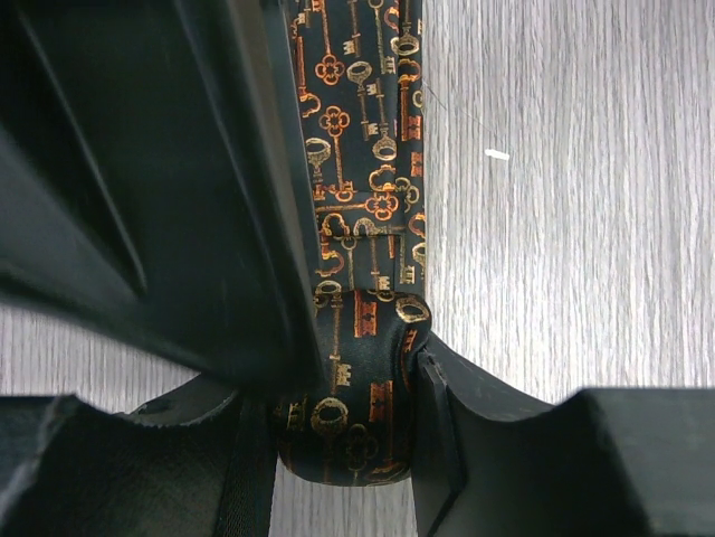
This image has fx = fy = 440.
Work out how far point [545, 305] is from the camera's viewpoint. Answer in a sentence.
Relative to the camera, point [545, 305] sits at a depth of 153 mm.
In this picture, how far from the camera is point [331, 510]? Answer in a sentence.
Seen from the camera, point [331, 510] lies at a depth of 150 mm.
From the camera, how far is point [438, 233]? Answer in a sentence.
Along the camera's viewing axis, point [438, 233] is 155 mm out.
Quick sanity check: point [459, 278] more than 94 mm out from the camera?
Yep.
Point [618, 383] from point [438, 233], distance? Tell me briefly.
Straight-line distance, point [618, 383] to point [438, 233]: 82 mm.
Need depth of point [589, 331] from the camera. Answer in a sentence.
From the viewpoint of this photo, point [589, 331] is 153 mm away.
